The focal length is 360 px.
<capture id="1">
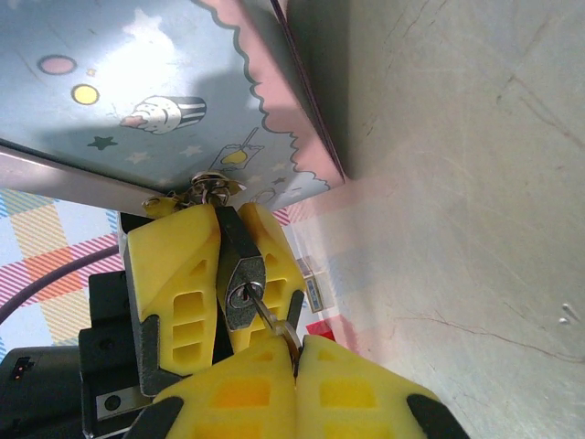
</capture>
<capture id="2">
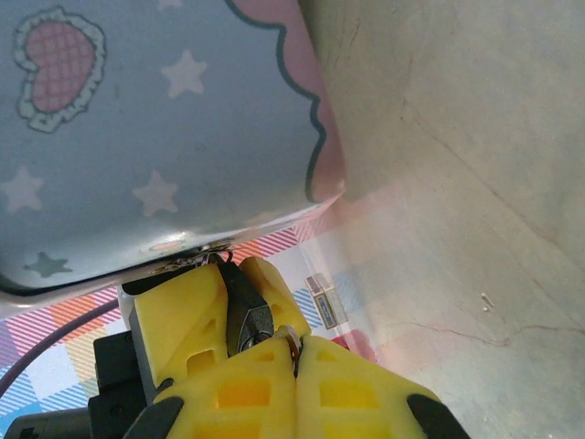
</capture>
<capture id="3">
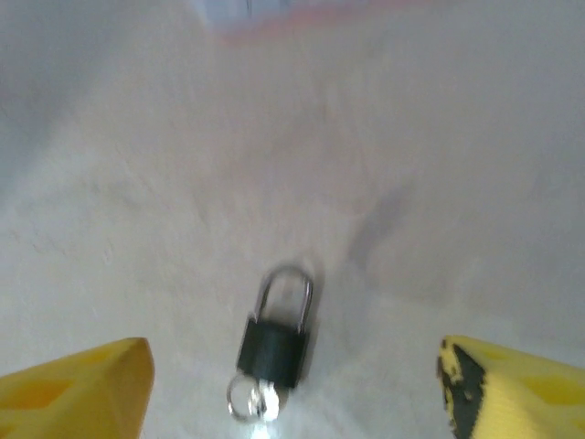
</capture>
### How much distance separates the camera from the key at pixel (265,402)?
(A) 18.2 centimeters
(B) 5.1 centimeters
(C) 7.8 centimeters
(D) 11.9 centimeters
A

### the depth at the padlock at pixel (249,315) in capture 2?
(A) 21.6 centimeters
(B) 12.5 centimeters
B

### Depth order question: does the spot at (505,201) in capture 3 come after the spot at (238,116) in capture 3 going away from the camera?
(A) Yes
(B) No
B

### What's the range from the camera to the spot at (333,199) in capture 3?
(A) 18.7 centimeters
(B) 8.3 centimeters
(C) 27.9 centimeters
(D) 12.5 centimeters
A

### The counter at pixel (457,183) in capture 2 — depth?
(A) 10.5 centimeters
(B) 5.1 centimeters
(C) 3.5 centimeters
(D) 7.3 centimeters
D

